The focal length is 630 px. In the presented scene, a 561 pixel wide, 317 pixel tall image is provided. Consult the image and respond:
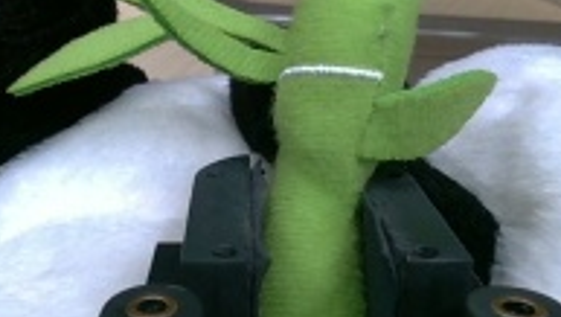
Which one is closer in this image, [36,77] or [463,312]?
[463,312]

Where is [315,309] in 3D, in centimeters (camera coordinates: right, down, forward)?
(0.5, 2.1, 8.6)

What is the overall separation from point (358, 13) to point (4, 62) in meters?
0.063

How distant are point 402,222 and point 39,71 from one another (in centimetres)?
6.7

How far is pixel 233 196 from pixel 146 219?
17mm

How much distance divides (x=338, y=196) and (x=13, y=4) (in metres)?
0.063

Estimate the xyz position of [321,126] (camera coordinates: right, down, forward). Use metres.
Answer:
(0.005, -0.004, 0.089)

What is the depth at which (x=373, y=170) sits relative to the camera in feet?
0.316

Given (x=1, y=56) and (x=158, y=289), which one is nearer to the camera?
(x=158, y=289)

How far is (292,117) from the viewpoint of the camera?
9.0cm

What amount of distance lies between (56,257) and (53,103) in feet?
0.133

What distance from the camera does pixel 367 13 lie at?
0.088 m

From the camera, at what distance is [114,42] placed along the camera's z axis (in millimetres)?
116

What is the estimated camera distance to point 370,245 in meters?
0.086

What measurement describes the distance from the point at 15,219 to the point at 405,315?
2.47 inches

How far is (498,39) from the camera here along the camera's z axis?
212 mm

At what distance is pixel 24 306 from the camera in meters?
0.088

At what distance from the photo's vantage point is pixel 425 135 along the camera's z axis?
0.287ft

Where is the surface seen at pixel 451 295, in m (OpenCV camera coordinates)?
(0.020, 0.016, 0.075)

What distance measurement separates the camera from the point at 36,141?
0.122 meters
